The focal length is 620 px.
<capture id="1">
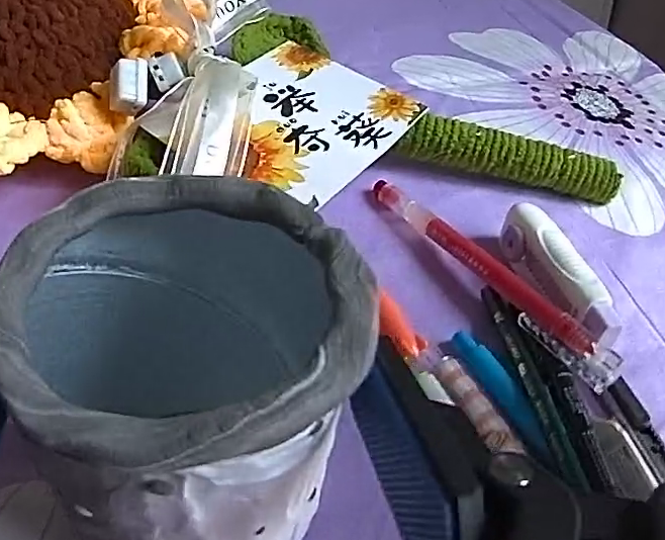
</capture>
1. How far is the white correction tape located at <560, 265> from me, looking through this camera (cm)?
23.2 centimetres.
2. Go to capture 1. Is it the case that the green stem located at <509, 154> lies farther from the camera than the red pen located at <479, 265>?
Yes.
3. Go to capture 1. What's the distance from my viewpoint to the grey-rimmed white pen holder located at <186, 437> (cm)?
8.6 centimetres.
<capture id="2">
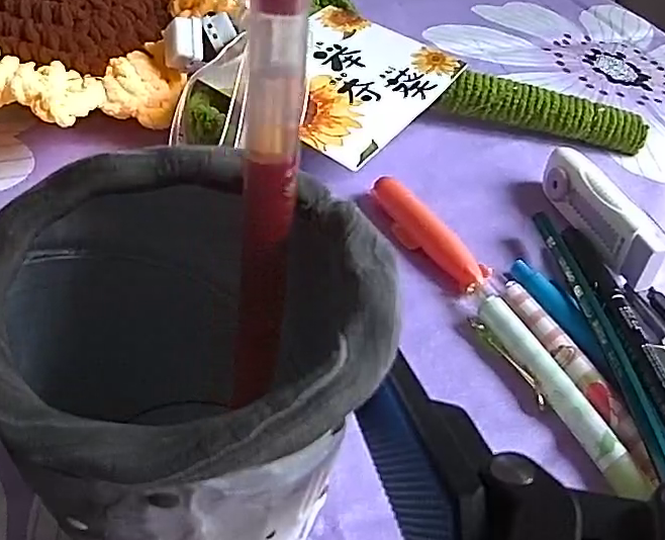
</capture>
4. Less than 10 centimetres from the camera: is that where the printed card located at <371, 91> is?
No.
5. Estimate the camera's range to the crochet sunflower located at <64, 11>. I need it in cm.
26.0 centimetres.
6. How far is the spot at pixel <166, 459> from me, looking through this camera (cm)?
7.4 centimetres.
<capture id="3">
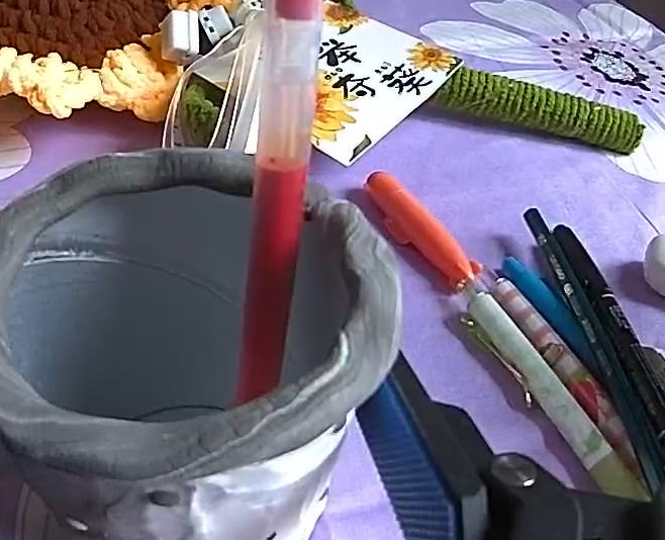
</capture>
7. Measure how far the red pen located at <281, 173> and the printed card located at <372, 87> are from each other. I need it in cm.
19.2 centimetres.
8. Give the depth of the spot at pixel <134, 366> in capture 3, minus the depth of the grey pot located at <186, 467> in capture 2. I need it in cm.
6.7 centimetres.
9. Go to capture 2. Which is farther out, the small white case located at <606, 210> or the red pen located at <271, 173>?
The small white case.
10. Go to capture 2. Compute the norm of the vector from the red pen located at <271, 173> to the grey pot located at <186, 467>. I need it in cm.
4.9 centimetres.
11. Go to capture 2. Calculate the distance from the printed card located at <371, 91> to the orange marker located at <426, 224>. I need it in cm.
7.6 centimetres.
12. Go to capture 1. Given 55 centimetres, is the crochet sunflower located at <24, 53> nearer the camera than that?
Yes.
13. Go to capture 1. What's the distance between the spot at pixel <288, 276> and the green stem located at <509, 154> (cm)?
20.6 centimetres.
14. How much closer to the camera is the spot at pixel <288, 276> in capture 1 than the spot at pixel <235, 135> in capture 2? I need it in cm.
11.4 centimetres.
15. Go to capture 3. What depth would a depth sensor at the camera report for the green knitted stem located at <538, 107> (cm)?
30.1 centimetres.
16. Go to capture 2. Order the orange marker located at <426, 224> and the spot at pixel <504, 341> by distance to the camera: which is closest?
The spot at pixel <504, 341>.
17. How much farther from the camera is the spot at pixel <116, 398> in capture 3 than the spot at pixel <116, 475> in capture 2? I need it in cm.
7.4 centimetres.
